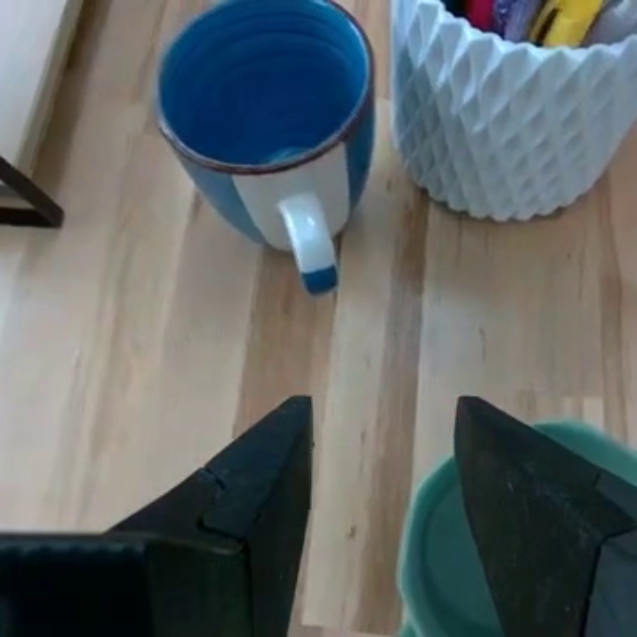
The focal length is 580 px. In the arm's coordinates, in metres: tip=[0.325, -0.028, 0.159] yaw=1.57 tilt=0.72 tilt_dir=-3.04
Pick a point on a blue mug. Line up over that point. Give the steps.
Blue mug: at (268, 69)
Going straight down, the gripper lands at: (397, 493)
Gap right in the image ≈ -0.051 m
Gap up in the image ≈ 0.179 m
Image right, in the arm's axes = (cos(yaw), sin(yaw)) = (cos(1.57), sin(1.57)) = (0.001, 1.000)
Image up, in the arm's axes = (-sin(yaw), cos(yaw)) = (-1.000, 0.001)
Move = gap right · image right + gap up · image up = -0.051 · (0.001, 1.000) + 0.179 · (-1.000, 0.001) = (-0.179, -0.051) m
Target = tip + move = (0.325, -0.028) + (-0.179, -0.051) = (0.146, -0.079) m
Length of the move = √((-0.179)² + (-0.051)²) = 0.186 m
Lined up to begin with (within 0.02 m)? 0.186 ≥ 0.02, so no
